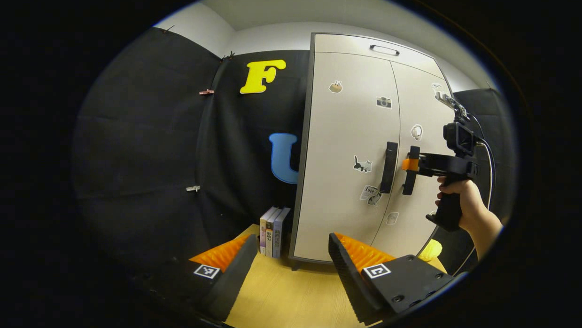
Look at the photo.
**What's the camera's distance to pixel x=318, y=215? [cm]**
42.3 cm.

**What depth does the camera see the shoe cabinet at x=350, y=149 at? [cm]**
38.0 cm.

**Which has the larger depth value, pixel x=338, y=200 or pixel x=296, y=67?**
Pixel x=296, y=67.

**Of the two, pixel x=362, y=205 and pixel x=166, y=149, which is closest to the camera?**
Pixel x=362, y=205.

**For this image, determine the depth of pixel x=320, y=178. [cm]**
41.1 cm.

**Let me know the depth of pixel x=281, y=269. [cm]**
51.2 cm.

